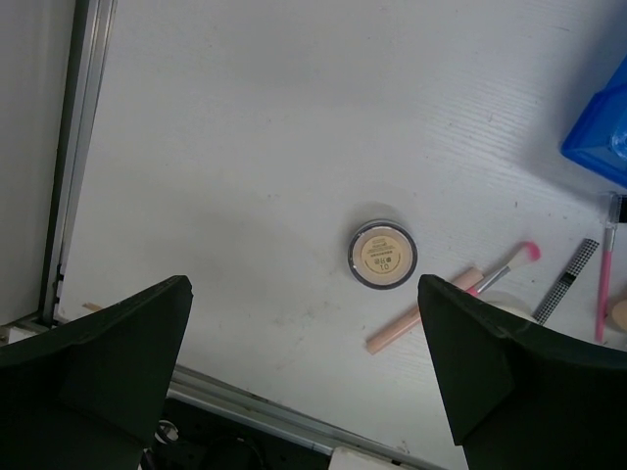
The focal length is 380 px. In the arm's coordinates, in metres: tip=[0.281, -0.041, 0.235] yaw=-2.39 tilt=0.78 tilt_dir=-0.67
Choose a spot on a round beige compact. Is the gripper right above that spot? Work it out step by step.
Round beige compact: pixel (382, 250)
Going straight down, the gripper lands at: (343, 228)
Gap right in the picture ≈ 0.036 m
Gap up in the picture ≈ -0.017 m
Picture right, in the arm's axes = (cos(yaw), sin(yaw)) = (cos(-2.39), sin(-2.39)) = (-0.731, -0.683)
Picture up, in the arm's axes = (-sin(yaw), cos(yaw)) = (0.683, -0.731)
Move = gap right × picture right + gap up × picture up = 0.036 × (-0.731, -0.683) + (-0.017) × (0.683, -0.731) = (-0.038, -0.012) m
Target = tip + move = (0.281, -0.041) + (-0.038, -0.012) = (0.243, -0.053) m
Distance to move = √((-0.038)² + (-0.012)²) = 0.040 m
Lined up (within 0.02 m)? 0.040 ≥ 0.02, so no
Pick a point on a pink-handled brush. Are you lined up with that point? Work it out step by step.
Pink-handled brush: pixel (527, 254)
Going straight down, the gripper lands at: (343, 228)
Gap right in the picture ≈ 0.166 m
Gap up in the picture ≈ -0.022 m
Picture right, in the arm's axes = (cos(yaw), sin(yaw)) = (cos(-2.39), sin(-2.39)) = (-0.731, -0.683)
Picture up, in the arm's axes = (-sin(yaw), cos(yaw)) = (0.683, -0.731)
Move = gap right × picture right + gap up × picture up = 0.166 × (-0.731, -0.683) + (-0.022) × (0.683, -0.731) = (-0.136, -0.097) m
Target = tip + move = (0.281, -0.041) + (-0.136, -0.097) = (0.145, -0.138) m
Distance to move = √((-0.136)² + (-0.097)²) = 0.167 m
Lined up (within 0.02 m)? 0.167 ≥ 0.02, so no
